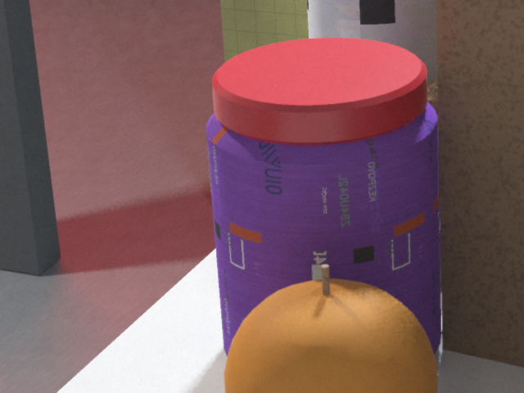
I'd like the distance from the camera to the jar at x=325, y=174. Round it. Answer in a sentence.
The camera is separated from the jar at x=325, y=174 by 55 cm.

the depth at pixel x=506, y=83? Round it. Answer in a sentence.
The z-distance from the camera to pixel x=506, y=83 is 56 cm.

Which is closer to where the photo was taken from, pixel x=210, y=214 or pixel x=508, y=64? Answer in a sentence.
Between pixel x=508, y=64 and pixel x=210, y=214, the nearer to the camera turns out to be pixel x=508, y=64.

